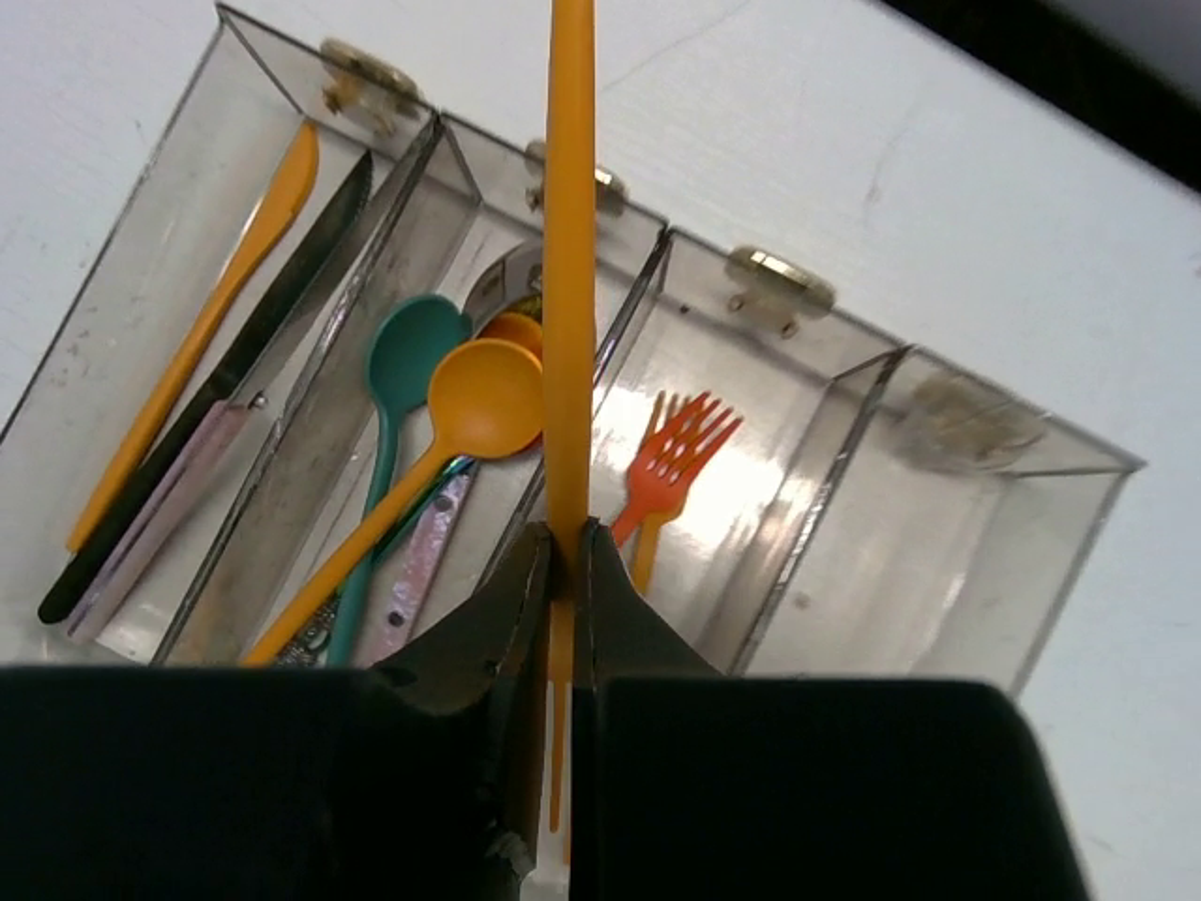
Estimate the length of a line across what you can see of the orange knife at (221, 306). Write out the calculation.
Actual size ≈ 17.6 cm
Edge pixels: (91, 536), (318, 136)
Apparent size = √((318 - 91)² + (536 - 136)²) = 460 px
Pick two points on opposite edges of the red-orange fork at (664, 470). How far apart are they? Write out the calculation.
Actual size ≈ 2.3 cm
Edge pixels: (638, 451), (688, 487)
Apparent size = √((688 - 638)² + (487 - 451)²) = 62 px
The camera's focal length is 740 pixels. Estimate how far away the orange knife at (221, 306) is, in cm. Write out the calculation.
Distance from the camera = focal length × actual size / apparent size = 740 × 17.6 / 460 = 28.3 cm
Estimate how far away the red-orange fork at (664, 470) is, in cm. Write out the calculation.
Distance from the camera = focal length × actual size / apparent size = 740 × 2.3 / 62 = 27.5 cm
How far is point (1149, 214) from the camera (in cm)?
28.7
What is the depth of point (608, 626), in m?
0.092
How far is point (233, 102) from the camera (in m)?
0.290
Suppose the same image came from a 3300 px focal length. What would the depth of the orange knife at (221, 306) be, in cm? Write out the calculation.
Distance from the camera = focal length × actual size / apparent size = 3300 × 17.6 / 460 = 126.3 cm
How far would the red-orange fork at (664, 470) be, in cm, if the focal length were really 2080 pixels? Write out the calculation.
Distance from the camera = focal length × actual size / apparent size = 2080 × 2.3 / 62 = 77.2 cm
